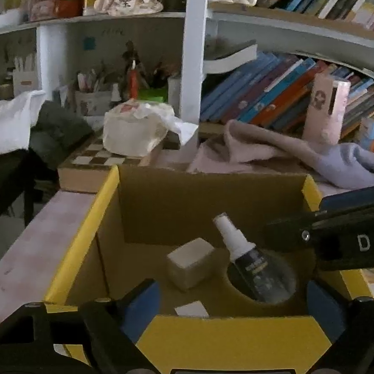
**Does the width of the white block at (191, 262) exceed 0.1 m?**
no

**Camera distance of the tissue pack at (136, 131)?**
Relative to the camera, the tissue pack at (136, 131) sits at a depth of 0.515 m.

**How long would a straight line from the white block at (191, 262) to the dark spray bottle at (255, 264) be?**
The dark spray bottle at (255, 264) lies at a distance from the white block at (191, 262) of about 0.072 m.

